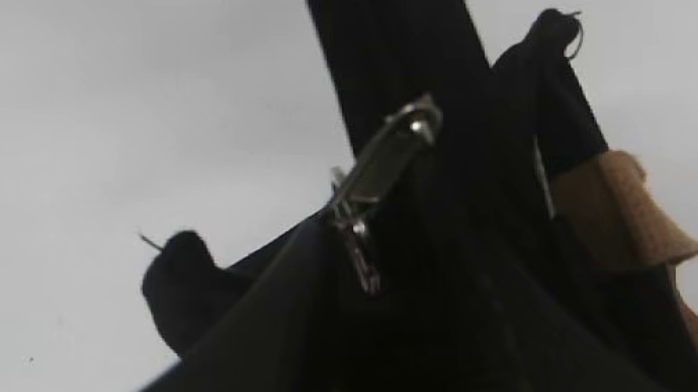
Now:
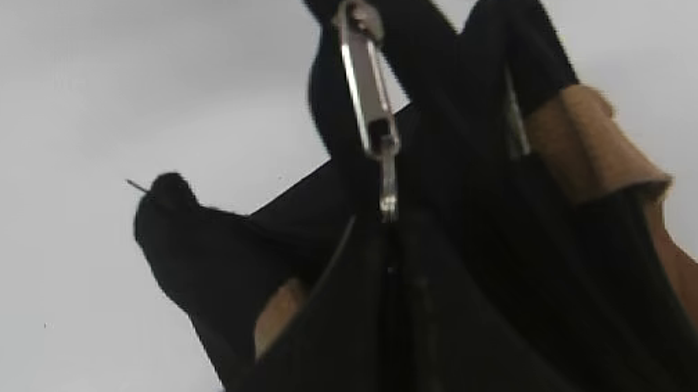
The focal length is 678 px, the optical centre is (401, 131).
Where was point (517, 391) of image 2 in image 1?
on the gripper
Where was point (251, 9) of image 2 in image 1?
[261, 39]
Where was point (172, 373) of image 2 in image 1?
out of view
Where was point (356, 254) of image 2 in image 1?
on the gripper
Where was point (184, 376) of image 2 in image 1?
out of view
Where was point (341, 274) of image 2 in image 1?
on the gripper
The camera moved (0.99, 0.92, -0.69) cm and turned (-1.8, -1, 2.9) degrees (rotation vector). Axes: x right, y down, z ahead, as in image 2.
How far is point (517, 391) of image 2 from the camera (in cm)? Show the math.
Match in image 1: it moves with the camera, so can't triangulate
Estimated depth ≈ 7.0 cm
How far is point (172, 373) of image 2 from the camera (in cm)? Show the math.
Match in image 1: out of view, so can't triangulate
Estimated depth ≈ 30.1 cm
